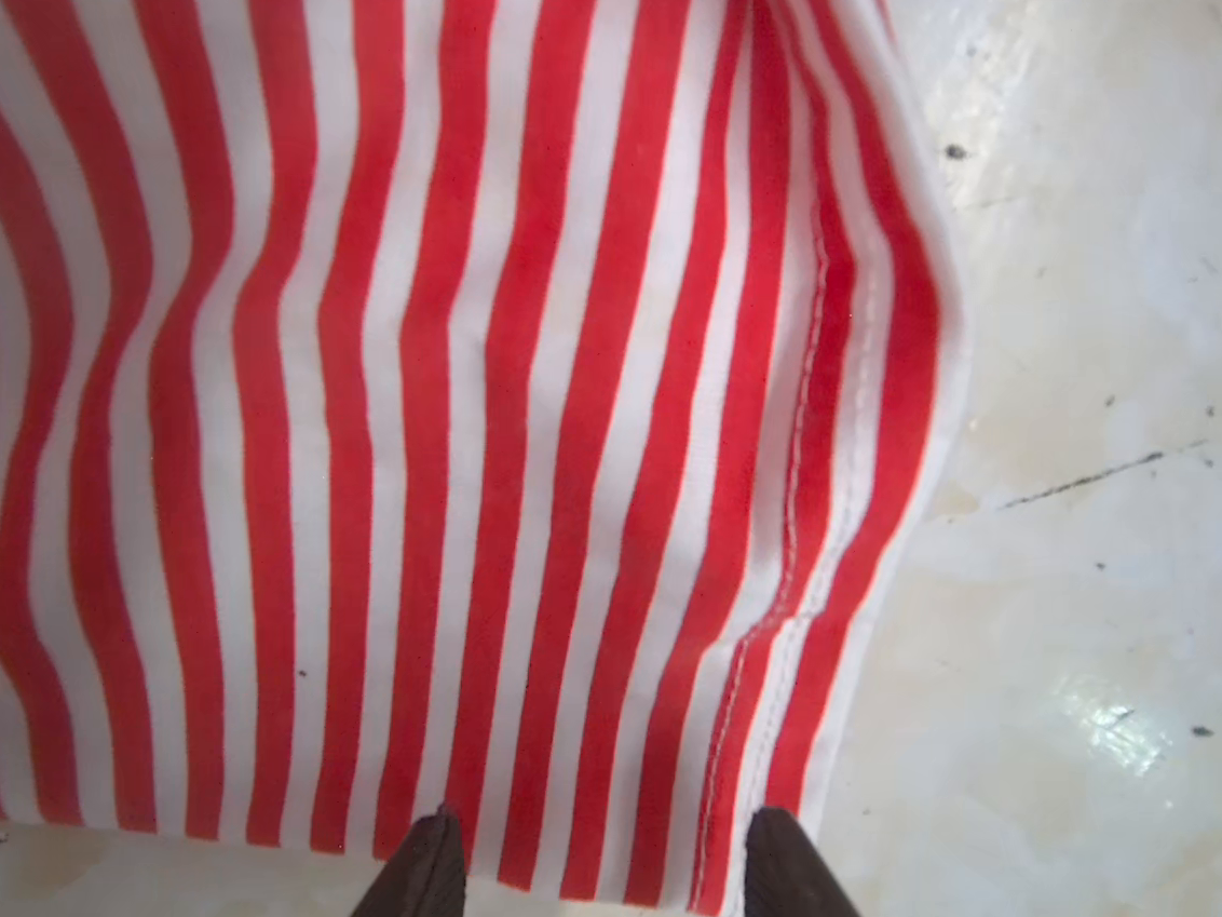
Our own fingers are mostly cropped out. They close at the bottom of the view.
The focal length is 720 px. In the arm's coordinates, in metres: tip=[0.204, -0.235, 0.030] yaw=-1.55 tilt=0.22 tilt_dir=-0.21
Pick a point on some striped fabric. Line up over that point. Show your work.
Striped fabric: pixel (257, 299)
Spot straight below the gripper: (578, 775)
Error right in the image ≈ -0.041 m
Error up in the image ≈ 0.068 m
Image right, in the arm's axes = (cos(yaw), sin(yaw)) = (cos(-1.55), sin(-1.55)) = (0.021, -1.000)
Image up, in the arm's axes = (-sin(yaw), cos(yaw)) = (1.000, 0.021)
Move = error right × image right + error up × image up = -0.041 × (0.021, -1.000) + 0.068 × (1.000, 0.021) = (0.067, 0.042) m
Target = tip + move = (0.204, -0.235) + (0.067, 0.042) = (0.271, -0.193) m
Length of the move = √(0.067² + 0.042²) = 0.079 m
Lined up before moving (within 0.02 m)? 0.079 ≥ 0.02, so no
